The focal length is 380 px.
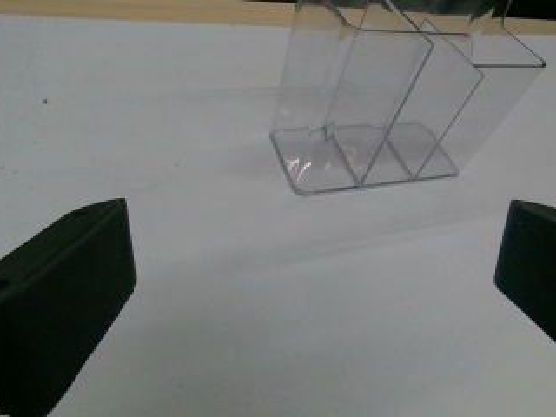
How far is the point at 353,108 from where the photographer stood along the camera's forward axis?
0.654 feet

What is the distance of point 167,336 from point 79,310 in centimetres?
9.8

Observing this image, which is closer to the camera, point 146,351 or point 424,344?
point 146,351

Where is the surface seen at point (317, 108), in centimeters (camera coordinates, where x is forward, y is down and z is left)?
(20.7, -5.5, -2.2)

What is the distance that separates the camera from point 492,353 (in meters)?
0.182

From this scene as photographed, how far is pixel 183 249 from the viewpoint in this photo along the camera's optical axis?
0.622ft

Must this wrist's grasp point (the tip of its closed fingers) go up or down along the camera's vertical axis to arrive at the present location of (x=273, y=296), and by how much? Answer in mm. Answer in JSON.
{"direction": "down", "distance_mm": 35}

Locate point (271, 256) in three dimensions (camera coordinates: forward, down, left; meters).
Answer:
(0.196, 0.025, 0.003)

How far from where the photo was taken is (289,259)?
196 millimetres

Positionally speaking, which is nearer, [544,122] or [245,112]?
[245,112]

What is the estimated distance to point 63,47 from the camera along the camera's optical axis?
277 millimetres

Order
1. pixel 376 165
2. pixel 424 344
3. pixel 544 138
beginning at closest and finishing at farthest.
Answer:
1. pixel 424 344
2. pixel 376 165
3. pixel 544 138

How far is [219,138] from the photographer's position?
24.5 centimetres

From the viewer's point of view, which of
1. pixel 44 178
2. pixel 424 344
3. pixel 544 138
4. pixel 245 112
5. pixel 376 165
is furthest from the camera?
pixel 544 138

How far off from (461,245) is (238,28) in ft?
0.858

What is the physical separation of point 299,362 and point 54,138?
0.607 ft

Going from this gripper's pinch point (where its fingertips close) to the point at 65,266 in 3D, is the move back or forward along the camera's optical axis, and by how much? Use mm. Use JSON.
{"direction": "back", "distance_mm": 45}

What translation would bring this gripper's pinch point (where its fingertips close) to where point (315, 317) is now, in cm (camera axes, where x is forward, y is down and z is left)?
(6.6, 4.4, -0.4)

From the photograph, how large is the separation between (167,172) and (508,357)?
20.4 centimetres

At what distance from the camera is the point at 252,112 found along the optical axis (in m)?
0.268

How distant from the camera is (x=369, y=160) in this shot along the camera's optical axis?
233 millimetres

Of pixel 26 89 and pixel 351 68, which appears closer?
pixel 351 68

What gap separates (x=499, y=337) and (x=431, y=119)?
0.407 ft

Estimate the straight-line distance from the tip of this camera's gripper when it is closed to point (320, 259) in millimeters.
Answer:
89

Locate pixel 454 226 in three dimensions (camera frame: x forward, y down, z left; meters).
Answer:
(0.231, 0.011, -0.110)

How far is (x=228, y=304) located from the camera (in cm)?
17.5

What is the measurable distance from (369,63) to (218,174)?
10.4cm
